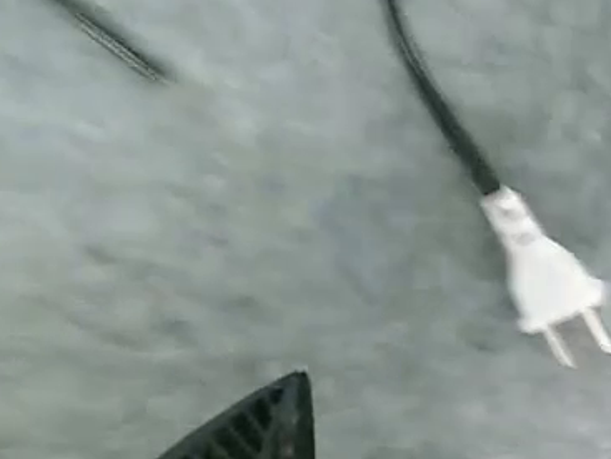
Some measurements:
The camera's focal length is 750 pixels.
Say the depth of the small two-prong plug at pixel 545,276.
Options: 130 millimeters | 81 millimeters | 210 millimeters | 50 millimeters
-> 210 millimeters
What's the z-distance of pixel 485,396 from the camera?
Options: 214 millimeters | 129 millimeters | 78 millimeters
-> 214 millimeters
Camera-to-pixel 310,358 range?
Options: 126 millimeters | 78 millimeters | 48 millimeters | 205 millimeters
-> 205 millimeters
Please tell me the depth of pixel 508,436 as seen from the camera.
Options: 140 millimeters | 216 millimeters
-> 216 millimeters
How far off is pixel 535,404 from whoever took this picture?
Options: 217 millimeters | 454 millimeters | 314 millimeters | 658 millimeters
-> 217 millimeters
Does pixel 180,421 fall at a range of less than 400 millimeters from the camera?
Options: Yes | No
-> Yes
